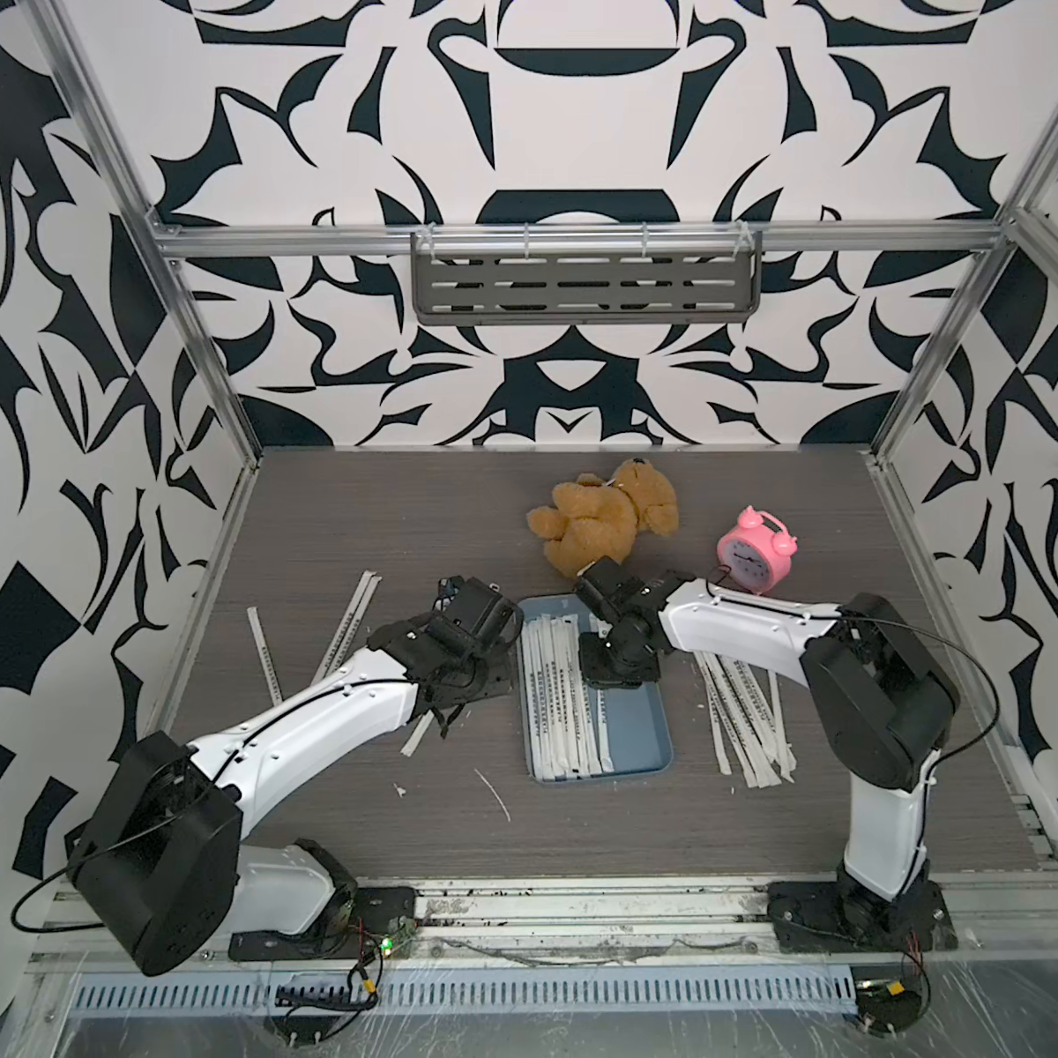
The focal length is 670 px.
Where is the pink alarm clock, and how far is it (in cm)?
(758, 542), 98.1 cm
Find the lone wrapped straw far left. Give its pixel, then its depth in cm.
(255, 621), 100.2 cm
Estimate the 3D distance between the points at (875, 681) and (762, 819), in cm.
37.5
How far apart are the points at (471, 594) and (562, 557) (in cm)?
38.1
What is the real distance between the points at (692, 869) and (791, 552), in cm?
44.4
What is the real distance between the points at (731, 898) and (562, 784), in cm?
23.3
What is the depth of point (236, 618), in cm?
101.0
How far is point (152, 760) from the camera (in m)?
0.441
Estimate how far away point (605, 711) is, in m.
0.912
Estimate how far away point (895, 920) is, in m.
0.646
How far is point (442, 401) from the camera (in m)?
1.197
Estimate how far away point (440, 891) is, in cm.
78.3
